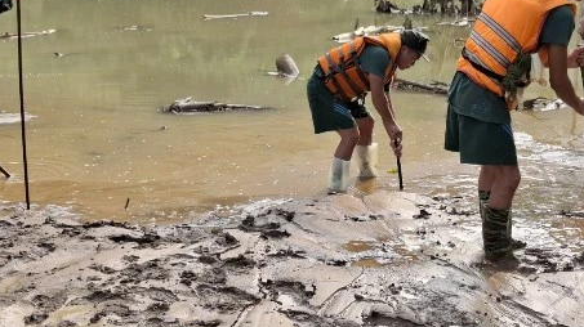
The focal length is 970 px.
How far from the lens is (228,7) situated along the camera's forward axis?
19567mm

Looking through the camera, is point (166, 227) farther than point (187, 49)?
No

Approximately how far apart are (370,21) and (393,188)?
36.4ft

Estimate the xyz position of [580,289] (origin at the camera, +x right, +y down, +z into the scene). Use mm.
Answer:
(1359, 591, 4682)

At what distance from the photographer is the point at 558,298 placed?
4.56 metres

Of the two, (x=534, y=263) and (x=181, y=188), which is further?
(x=181, y=188)

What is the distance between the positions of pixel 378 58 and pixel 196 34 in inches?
381

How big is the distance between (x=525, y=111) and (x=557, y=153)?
190cm

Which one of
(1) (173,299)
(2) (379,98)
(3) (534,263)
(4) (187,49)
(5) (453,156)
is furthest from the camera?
(4) (187,49)

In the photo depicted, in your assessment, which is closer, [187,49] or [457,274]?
[457,274]

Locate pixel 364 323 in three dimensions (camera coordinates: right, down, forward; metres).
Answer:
(0.30, 0.67, 4.09)

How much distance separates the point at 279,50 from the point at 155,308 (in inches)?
403

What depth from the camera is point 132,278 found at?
4423mm

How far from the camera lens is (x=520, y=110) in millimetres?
10056

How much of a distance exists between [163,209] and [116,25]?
34.3 feet

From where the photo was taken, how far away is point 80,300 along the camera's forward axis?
4.16m

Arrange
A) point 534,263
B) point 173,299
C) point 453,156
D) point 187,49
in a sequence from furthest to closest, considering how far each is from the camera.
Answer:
point 187,49
point 453,156
point 534,263
point 173,299

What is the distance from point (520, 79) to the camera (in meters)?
4.93

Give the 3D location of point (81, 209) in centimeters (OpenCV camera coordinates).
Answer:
(-142, 31, 648)

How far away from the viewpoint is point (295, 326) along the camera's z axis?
4.04 metres

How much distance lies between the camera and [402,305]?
4.28 m

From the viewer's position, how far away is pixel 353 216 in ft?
19.3

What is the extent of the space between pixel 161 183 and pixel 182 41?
7920 mm
